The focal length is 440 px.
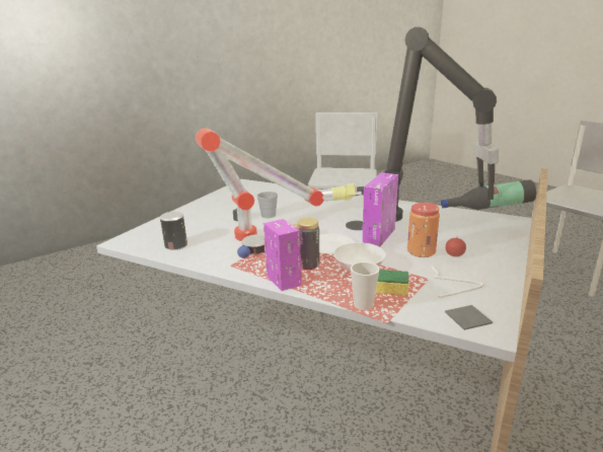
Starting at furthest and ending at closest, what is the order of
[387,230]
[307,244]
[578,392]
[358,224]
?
[578,392] → [358,224] → [387,230] → [307,244]

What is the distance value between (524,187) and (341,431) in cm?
106.7

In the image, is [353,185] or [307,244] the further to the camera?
[353,185]

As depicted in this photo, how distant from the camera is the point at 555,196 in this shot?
2527mm

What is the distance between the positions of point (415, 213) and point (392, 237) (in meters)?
0.20

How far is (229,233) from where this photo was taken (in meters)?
1.55

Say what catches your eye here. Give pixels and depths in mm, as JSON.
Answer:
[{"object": "box", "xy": [283, 253], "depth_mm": 1143}, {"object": "tile", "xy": [468, 317], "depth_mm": 1039}, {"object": "jar", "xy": [423, 229], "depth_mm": 1303}]

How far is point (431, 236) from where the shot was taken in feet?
4.30

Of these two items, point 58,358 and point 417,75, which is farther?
point 58,358

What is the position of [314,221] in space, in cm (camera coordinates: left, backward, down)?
(-3.8, -125.7, -1.3)

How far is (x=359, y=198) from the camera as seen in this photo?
1867 mm

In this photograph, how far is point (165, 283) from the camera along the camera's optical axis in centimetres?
264.7

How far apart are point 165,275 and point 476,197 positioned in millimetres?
1943

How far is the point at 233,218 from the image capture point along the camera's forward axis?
5.449 ft

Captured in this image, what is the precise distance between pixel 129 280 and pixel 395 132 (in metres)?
1.92

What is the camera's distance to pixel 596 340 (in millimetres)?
2042

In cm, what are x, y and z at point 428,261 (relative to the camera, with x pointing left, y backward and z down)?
(-37.8, -131.6, 10.7)

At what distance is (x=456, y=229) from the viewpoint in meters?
1.53
